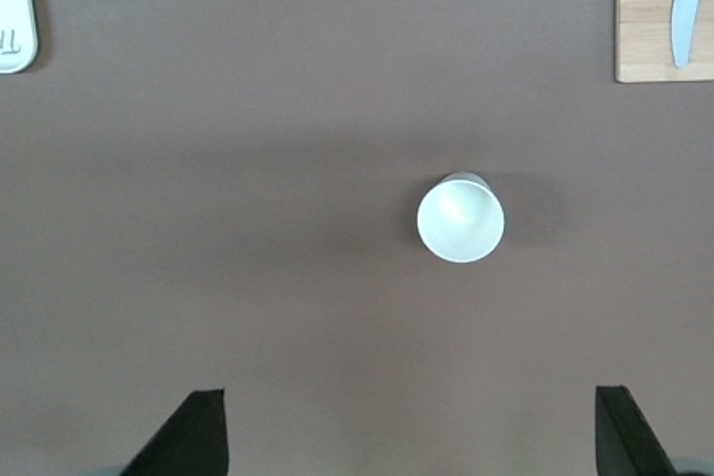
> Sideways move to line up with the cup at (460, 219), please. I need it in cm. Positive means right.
+2.2
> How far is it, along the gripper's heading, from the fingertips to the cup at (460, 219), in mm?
404
